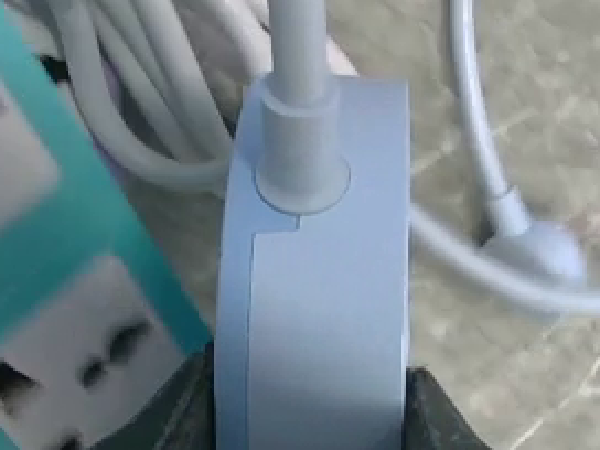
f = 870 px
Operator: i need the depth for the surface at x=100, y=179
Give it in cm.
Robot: 15.4
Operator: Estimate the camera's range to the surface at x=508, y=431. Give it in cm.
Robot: 32.7
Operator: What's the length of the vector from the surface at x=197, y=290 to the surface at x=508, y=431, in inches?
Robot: 5.7
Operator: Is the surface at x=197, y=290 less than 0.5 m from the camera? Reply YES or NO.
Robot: YES.
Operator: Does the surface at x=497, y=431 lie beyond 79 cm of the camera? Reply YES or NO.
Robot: NO.
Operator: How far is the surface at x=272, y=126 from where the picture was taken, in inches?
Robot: 4.5
